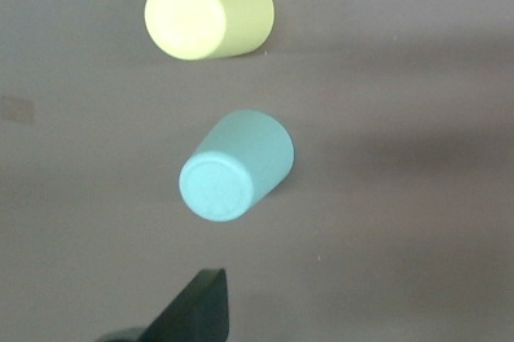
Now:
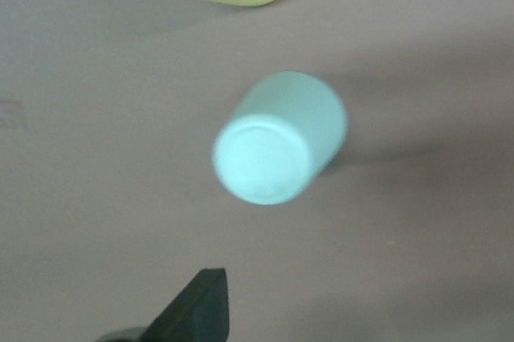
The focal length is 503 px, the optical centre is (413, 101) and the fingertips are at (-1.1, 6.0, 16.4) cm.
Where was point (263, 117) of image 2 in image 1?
[219, 154]
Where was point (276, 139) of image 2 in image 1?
[227, 172]
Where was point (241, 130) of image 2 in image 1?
[201, 162]
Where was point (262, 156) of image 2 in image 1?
[215, 184]
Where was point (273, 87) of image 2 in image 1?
[236, 124]
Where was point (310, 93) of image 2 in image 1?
[262, 134]
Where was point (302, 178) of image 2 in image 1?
[246, 203]
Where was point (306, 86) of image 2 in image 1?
[261, 127]
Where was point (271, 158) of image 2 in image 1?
[222, 186]
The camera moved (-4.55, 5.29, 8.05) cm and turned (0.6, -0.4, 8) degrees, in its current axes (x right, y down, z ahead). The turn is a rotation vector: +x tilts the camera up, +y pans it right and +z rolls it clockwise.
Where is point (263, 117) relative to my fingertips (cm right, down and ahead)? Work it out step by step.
Match in image 1: (219, 154)
Lens distortion: small
With the camera's turn undone = (219, 154) rotated by (-0.6, 0.4, -8) degrees = (232, 185)
Parallax in y = 185 - 117 = 68 px
Pixels from centre = 185 - 101 = 84 px
Depth = (focal length * move down - pixels from centre * move ahead) / parallax = (503 * 5.29 - 84 * 8.05) / 68 = (2660.87 - 676.2) / 68 = 1984.67 / 68 = 29.2 cm
Right of the camera = (x - centre x) * depth / focal length = (263 - 413) * 29.2 / 503 = -8.7 cm
Down from the camera = (y - centre y) * depth / focal length = (117 - 101) * 29.2 / 503 = 0.9 cm
From the fingertips = (right, down, depth) - fingertips = (-8.7, 0.9, 29.2) - (-1.1, 6.0, 16.4) = (-7.6, -5.1, 12.8) cm
Would closing now pinch that exact spot? no
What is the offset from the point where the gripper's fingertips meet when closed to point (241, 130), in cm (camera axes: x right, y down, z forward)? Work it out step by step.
Match in image 1: (201, 162)
Lens distortion: small
With the camera's turn undone = (201, 162) rotated by (-0.6, 0.4, -8) degrees = (216, 196)
Parallax in y = 196 - 130 = 66 px
Pixels from centre = 196 - 101 = 95 px
Depth = (focal length * move down - pixels from centre * move ahead) / parallax = (503 * 5.29 - 95 * 8.05) / 66 = (2660.87 - 764.75) / 66 = 1896.12 / 66 = 28.7 cm
Right of the camera = (x - centre x) * depth / focal length = (241 - 413) * 28.7 / 503 = -9.8 cm
Down from the camera = (y - centre y) * depth / focal length = (130 - 101) * 28.7 / 503 = 1.7 cm
From the fingertips = (right, down, depth) - fingertips = (-9.8, 1.7, 28.7) - (-1.1, 6.0, 16.4) = (-8.7, -4.3, 12.3) cm
Would closing now pinch that exact spot? no
